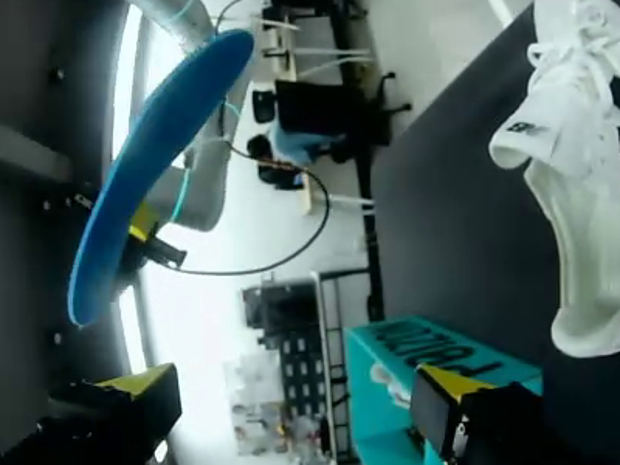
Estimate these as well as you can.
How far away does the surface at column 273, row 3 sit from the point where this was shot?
2.3 m.
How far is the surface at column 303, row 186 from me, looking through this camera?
3.0 m.
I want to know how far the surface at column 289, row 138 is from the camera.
2.2 m.
